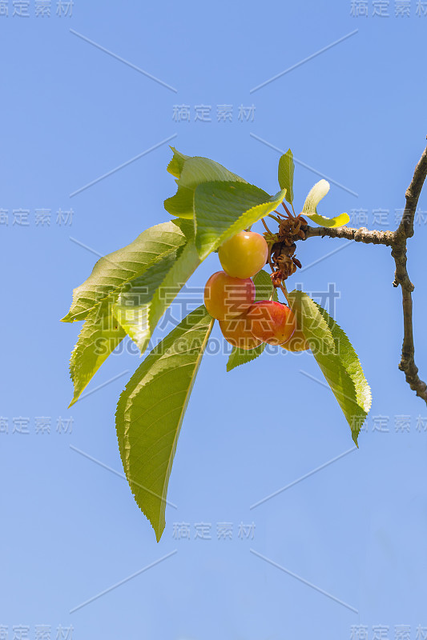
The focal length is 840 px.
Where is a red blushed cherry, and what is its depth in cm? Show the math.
Location: (227, 295)
Endpoints: (204, 298), (254, 293)
Size in pixels = √((254 − 204)² + (298 − 293)²) = 50 px
Real size ≈ 2.0 cm
Distance from the camera = focal length × real size / size in pixels = 840 × 2.0 / 50 = 33.6 cm
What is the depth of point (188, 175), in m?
0.32
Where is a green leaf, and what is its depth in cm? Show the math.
Location: (159, 412)
Endpoints: (158, 540), (199, 306)
Size in pixels = √((199 − 158)² + (540 − 306)²) = 238 px
Real size ≈ 10.0 cm
Distance from the camera = focal length × real size / size in pixels = 840 × 10.0 / 238 = 35.3 cm
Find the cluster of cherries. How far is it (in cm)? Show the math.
Location: (241, 298)
Endpoints: (225, 242), (268, 343)
Size in pixels = √((268 − 225)² + (343 − 242)²) = 110 px
Real size ≈ 4.5 cm
Distance from the camera = focal length × real size / size in pixels = 840 × 4.5 / 110 = 34.4 cm
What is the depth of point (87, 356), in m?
0.33
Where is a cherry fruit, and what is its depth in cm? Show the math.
Location: (243, 254)
Endpoints: (223, 267), (264, 241)
Size in pixels = √((264 − 223)² + (267 − 241)²) = 49 px
Real size ≈ 1.9 cm
Distance from the camera = focal length × real size / size in pixels = 840 × 1.9 / 49 = 32.6 cm
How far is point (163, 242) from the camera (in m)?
0.35
